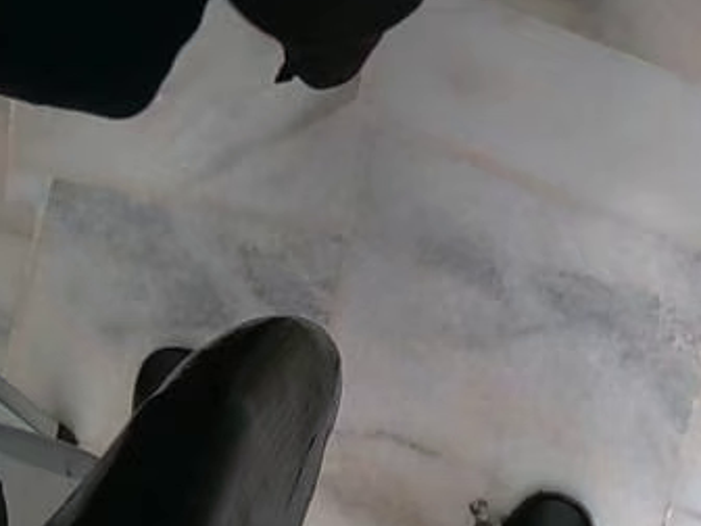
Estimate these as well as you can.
direct distance the surface at (418, 410)–the surface at (687, 464): 20 centimeters
camera depth of the surface at (503, 408): 62 centimeters
the surface at (447, 245) distance from the surface at (422, 111): 11 centimeters
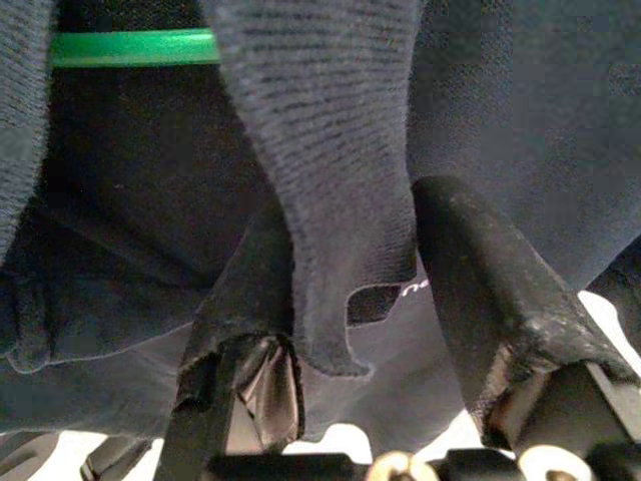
direct distance the surface at (590, 452)–the surface at (38, 21): 12 centimeters
camera depth of the surface at (229, 458): 7 centimeters
the surface at (229, 458) distance from the surface at (18, 101): 8 centimeters
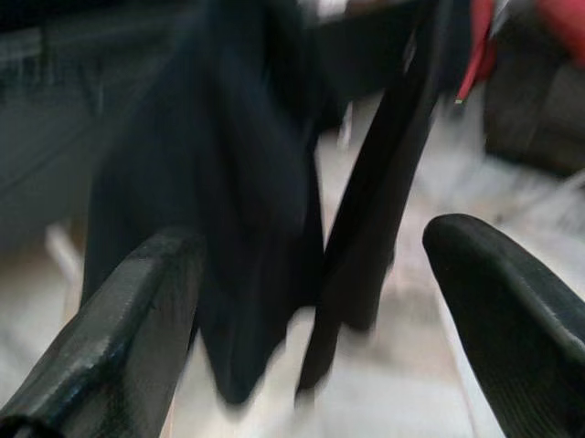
direct distance the surface at (562, 326)–the surface at (299, 412): 84 centimeters
camera depth of the surface at (10, 382): 84 centimeters
the surface at (124, 334) distance from the surface at (10, 382): 106 centimeters
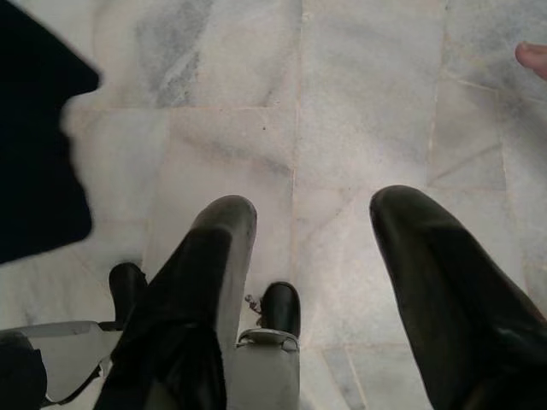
direct distance the surface at (351, 273)–the surface at (385, 334): 13 centimeters
camera depth of the surface at (385, 334): 63 centimeters
the surface at (485, 116) distance from the surface at (267, 70): 44 centimeters
